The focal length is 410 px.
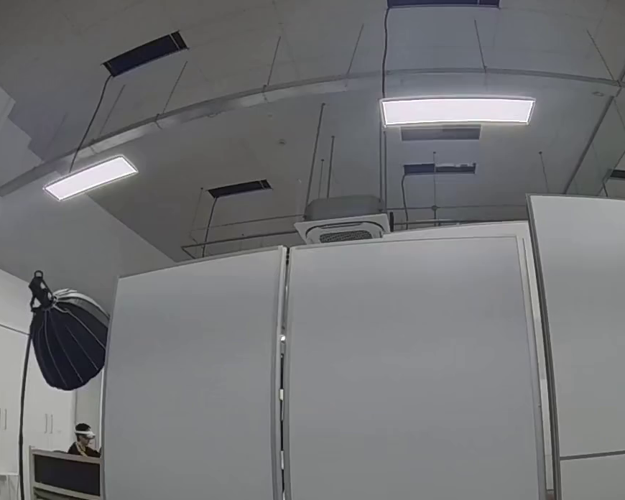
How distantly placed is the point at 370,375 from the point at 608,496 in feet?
3.466

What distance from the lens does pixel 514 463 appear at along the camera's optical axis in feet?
3.906

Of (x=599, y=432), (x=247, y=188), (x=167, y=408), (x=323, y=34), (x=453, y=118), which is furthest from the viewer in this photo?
(x=247, y=188)

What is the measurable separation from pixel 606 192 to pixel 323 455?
7.549m

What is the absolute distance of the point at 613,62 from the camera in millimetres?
4179

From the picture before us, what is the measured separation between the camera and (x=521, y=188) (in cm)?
715.8

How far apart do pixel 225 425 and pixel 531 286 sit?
142.1cm

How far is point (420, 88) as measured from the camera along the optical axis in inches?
170.32

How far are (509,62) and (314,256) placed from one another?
4.470 meters

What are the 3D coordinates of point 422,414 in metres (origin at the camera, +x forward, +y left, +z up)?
(1.393, -0.398, -0.609)

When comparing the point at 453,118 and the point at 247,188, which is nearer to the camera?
the point at 453,118

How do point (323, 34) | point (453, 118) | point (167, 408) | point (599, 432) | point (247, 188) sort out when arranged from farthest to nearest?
point (247, 188), point (323, 34), point (453, 118), point (167, 408), point (599, 432)

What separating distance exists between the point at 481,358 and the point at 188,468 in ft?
4.413

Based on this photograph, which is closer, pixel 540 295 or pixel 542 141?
pixel 540 295

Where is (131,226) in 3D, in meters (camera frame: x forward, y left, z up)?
(8.955, 4.097, 0.721)

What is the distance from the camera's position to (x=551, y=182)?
6.851 meters

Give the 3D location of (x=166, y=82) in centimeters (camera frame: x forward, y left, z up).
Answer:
(551.3, 215.0, 242.5)

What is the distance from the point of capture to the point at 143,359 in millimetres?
1922

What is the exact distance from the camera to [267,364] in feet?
5.523

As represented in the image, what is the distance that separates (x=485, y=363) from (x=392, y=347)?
14.73 inches

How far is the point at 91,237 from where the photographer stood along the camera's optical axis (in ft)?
26.420

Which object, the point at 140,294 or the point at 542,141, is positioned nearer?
the point at 140,294

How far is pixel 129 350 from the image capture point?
1.978m
